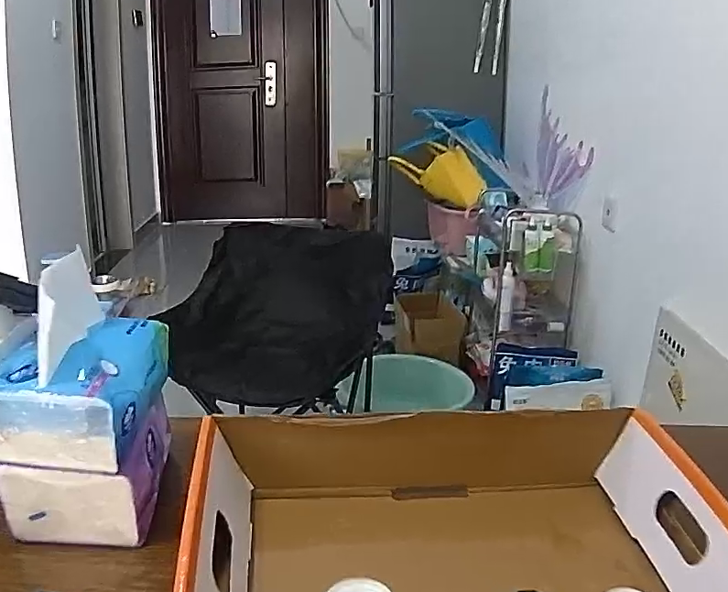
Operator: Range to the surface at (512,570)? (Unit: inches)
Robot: 16.5 inches.
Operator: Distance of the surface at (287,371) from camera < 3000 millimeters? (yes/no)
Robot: Yes.
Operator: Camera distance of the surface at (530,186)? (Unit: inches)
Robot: 100.7 inches.
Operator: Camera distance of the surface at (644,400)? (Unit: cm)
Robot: 155.0 centimeters.
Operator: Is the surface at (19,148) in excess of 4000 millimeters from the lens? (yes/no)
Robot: No.
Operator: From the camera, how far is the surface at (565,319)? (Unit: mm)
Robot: 2079 millimeters.
